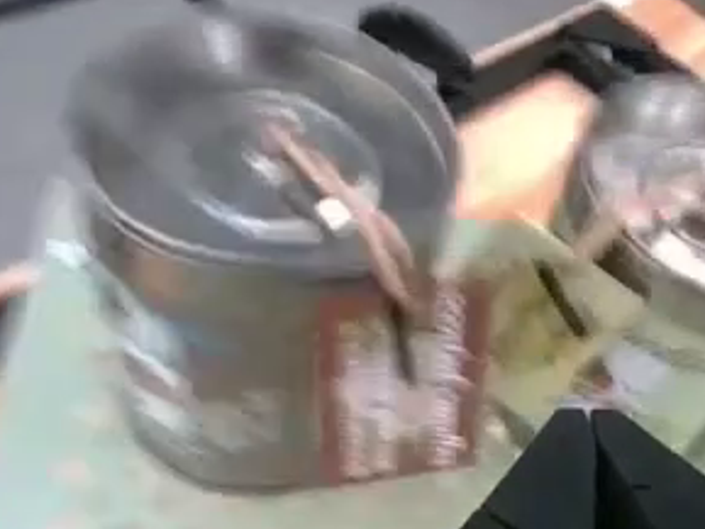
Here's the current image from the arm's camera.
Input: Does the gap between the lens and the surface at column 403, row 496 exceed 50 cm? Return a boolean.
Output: False
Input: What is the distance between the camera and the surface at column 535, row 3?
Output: 239.3 cm.
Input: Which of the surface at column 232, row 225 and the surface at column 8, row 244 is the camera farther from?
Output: The surface at column 8, row 244.
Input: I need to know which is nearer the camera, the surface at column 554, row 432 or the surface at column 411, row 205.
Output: The surface at column 554, row 432.
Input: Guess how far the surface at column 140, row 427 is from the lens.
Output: 21.7 cm.
